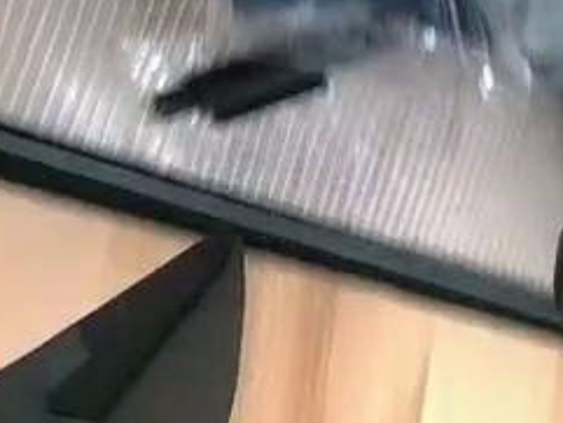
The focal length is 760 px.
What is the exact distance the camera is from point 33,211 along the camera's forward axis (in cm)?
16.8

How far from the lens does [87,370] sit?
6.7 centimetres

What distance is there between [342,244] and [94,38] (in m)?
0.078

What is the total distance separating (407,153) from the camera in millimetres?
198

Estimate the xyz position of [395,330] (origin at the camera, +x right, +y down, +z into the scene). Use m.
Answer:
(0.031, 0.031, 0.203)

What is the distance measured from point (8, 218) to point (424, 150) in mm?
103

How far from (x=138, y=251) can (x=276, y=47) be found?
5.7cm

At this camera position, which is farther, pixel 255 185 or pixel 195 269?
pixel 255 185

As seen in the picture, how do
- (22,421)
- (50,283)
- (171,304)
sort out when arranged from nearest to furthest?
(22,421), (171,304), (50,283)

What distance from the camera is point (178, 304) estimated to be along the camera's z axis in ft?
0.264

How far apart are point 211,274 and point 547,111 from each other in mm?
155

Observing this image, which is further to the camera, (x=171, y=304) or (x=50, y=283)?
(x=50, y=283)

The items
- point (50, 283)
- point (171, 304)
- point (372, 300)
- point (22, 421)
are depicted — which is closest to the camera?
point (22, 421)

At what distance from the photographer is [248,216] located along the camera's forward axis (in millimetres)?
185

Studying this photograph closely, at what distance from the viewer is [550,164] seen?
215mm

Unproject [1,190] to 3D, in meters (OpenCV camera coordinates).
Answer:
(-0.059, -0.005, 0.166)

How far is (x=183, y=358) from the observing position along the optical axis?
0.077 metres

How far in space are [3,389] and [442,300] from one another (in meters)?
0.157

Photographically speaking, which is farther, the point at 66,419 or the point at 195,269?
the point at 195,269

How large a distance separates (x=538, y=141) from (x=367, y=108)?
55 millimetres

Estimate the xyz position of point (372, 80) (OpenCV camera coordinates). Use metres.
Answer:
(0.024, -0.034, 0.193)

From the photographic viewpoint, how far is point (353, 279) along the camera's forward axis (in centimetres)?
19.7

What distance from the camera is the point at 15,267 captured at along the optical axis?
16.9 centimetres
